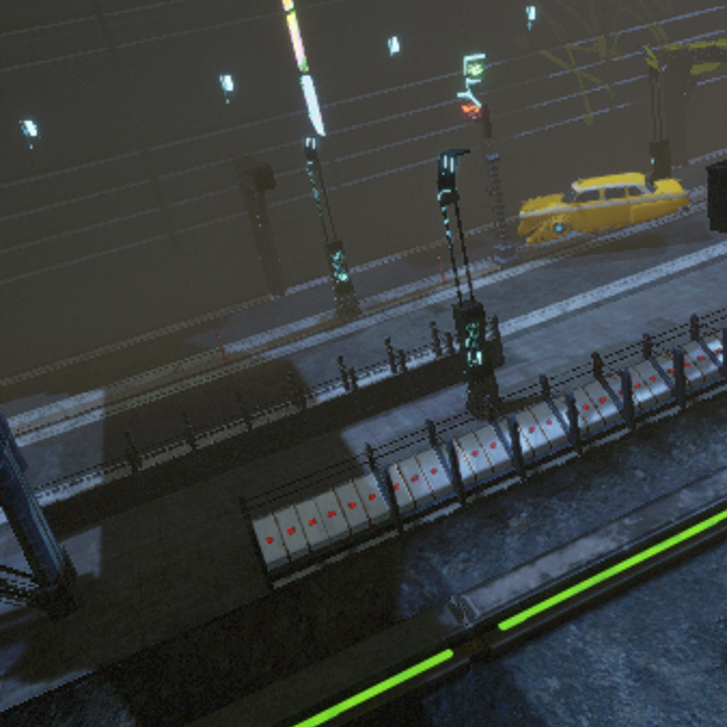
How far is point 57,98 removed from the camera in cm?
2068

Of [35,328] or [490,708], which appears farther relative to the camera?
[35,328]

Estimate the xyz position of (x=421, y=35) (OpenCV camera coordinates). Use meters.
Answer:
(2.10, -11.75, 23.50)

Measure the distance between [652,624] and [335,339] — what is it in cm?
1159

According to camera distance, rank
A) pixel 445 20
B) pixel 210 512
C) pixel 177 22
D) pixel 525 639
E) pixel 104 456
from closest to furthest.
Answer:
pixel 525 639 < pixel 210 512 < pixel 104 456 < pixel 177 22 < pixel 445 20

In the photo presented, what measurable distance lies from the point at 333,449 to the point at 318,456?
345 mm

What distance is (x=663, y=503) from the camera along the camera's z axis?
461 inches

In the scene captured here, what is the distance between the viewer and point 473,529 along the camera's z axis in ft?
40.2

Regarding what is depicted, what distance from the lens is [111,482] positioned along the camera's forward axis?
14.2 metres

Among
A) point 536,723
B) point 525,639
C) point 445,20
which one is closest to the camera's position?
point 536,723

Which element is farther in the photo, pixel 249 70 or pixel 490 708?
pixel 249 70

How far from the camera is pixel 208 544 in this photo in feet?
42.5

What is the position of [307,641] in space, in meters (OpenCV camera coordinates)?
(-0.86, 4.31, 11.41)

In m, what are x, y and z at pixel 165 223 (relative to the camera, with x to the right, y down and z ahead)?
(-6.58, -4.78, 22.87)

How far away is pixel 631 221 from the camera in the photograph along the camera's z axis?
20.6 meters

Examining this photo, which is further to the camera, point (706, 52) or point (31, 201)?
point (706, 52)

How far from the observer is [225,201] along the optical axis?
23.2 meters

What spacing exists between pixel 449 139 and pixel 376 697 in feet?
65.3

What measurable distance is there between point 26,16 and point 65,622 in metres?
16.9

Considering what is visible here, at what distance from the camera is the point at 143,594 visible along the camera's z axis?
12.2 metres

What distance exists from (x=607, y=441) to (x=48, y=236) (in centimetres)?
1808

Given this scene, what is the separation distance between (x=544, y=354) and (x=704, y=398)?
390cm

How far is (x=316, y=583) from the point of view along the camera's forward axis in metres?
11.7
